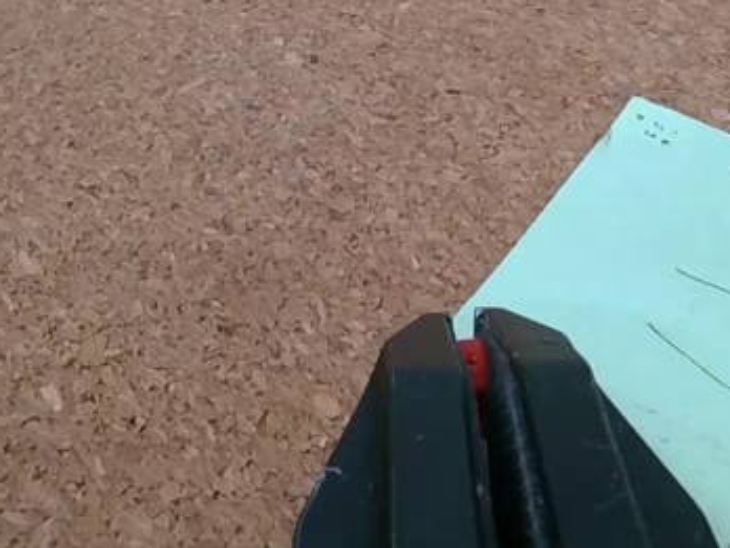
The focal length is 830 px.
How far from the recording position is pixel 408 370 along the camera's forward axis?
0.263 ft

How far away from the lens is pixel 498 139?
13.6cm

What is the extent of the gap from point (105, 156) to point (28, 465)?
0.185 ft

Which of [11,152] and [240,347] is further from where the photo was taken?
[11,152]

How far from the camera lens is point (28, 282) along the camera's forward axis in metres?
0.121

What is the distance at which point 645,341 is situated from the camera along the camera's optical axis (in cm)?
10.8

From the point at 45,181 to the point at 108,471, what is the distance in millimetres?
56

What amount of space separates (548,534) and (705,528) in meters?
0.014

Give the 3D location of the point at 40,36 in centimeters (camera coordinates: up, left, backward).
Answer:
(4.7, 6.4, -16.2)

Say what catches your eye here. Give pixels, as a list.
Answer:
- red pushpin (477, 366)

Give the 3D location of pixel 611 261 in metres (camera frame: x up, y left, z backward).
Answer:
(0.002, -0.035, -0.118)

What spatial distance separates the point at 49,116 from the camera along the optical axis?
0.146 m

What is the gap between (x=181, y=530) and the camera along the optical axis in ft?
0.312

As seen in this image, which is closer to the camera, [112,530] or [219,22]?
[112,530]

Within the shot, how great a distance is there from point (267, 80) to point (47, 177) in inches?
1.65

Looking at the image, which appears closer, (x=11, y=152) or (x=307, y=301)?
(x=307, y=301)

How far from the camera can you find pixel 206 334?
11.3cm

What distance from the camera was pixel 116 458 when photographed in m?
0.101
